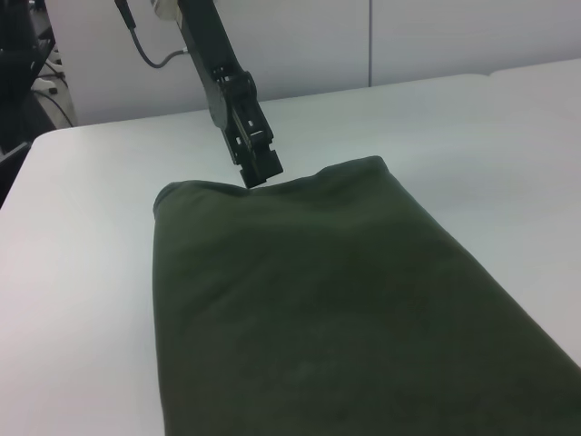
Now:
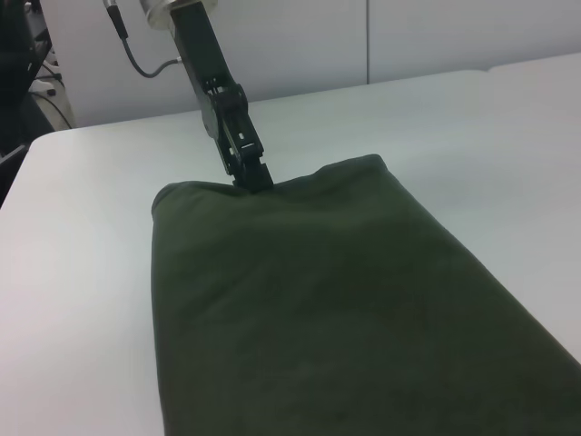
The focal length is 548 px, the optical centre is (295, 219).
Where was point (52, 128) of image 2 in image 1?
[53, 126]
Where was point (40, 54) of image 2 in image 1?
[43, 53]
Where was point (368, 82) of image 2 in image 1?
[370, 84]
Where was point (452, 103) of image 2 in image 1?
[454, 105]
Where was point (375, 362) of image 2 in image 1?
[375, 363]
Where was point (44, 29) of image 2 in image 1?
[47, 27]
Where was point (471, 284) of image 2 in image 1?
[471, 286]
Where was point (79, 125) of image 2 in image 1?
[81, 124]
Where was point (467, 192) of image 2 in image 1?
[468, 194]
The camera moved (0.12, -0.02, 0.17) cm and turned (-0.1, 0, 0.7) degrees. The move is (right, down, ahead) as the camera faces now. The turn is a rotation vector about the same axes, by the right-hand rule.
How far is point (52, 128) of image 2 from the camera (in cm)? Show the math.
Same point in image 1: (53, 126)
Lens distortion: small
Without the rotation = (53, 126) rotated by (0.1, 0, -0.7) degrees = (52, 128)
Shift in x = 52 − 52 = 0 px, too small to triangulate
Depth ≈ 157.1 cm
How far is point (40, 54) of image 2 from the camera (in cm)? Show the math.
Same point in image 1: (43, 53)
Lens distortion: small
Without the rotation = (43, 53) rotated by (0.1, 0, -0.7) degrees = (41, 55)
Shift in x = 41 − 40 = 1 px, too small to triangulate
Depth ≈ 136.5 cm
